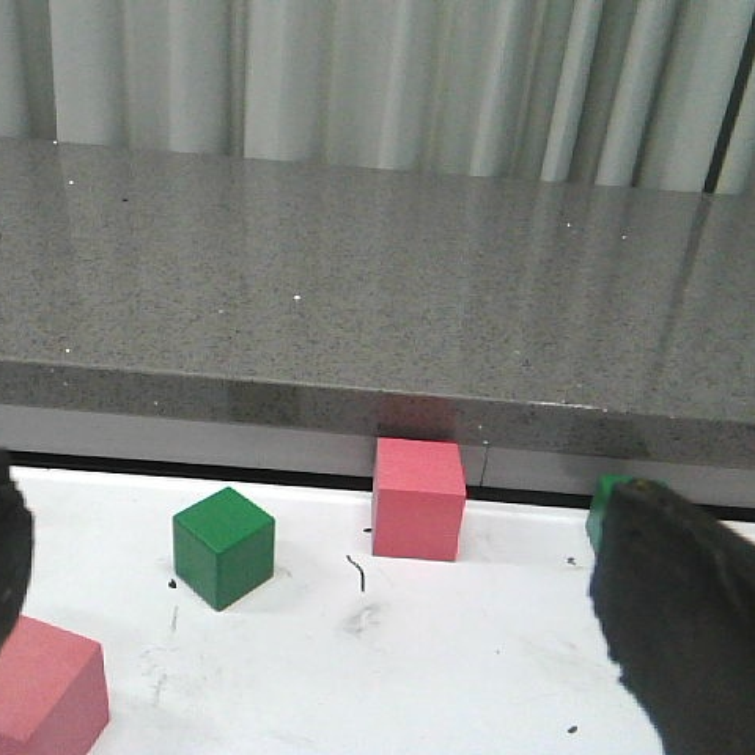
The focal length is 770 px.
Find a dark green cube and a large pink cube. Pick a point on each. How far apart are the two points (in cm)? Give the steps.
Dark green cube: pixel (224, 535), depth ~ 48.0 cm
Large pink cube: pixel (419, 486), depth ~ 51.9 cm
Gap across the image ~ 12.8 cm
Depth gap = 51.9 - 48.0 = 3.9 cm
Total distance = sqrt(gap across the image**2 + depth gap**2) = sqrt(12.8**2 + 3.9**2) = 13.4 cm
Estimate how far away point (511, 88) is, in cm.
107.5
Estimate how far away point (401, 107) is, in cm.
108.3
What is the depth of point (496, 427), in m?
0.57
